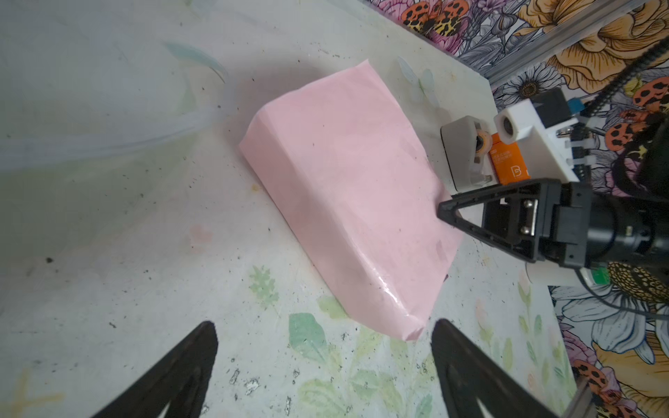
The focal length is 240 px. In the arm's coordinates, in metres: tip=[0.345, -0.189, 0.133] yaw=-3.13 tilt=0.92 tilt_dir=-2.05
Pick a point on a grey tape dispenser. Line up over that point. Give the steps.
Grey tape dispenser: pixel (465, 156)
Where the gripper would land: (245, 310)
Gap right in the picture ≈ 0.337 m
Gap up in the picture ≈ 0.209 m
Picture right, in the arm's axes = (cos(yaw), sin(yaw)) = (cos(-3.13), sin(-3.13)) = (-1.000, -0.012)
Picture up, in the arm's axes = (-sin(yaw), cos(yaw)) = (0.012, -1.000)
Move = gap right * picture right + gap up * picture up = 0.337 * (-1.000, -0.012) + 0.209 * (0.012, -1.000) = (-0.334, -0.213) m
New position = tip + move = (0.345, -0.189) + (-0.334, -0.213) = (0.011, -0.402) m
Distance to move = sqrt((-0.334)^2 + (-0.213)^2) = 0.396 m
Lined up already (within 0.02 m)? 0.396 >= 0.02, so no
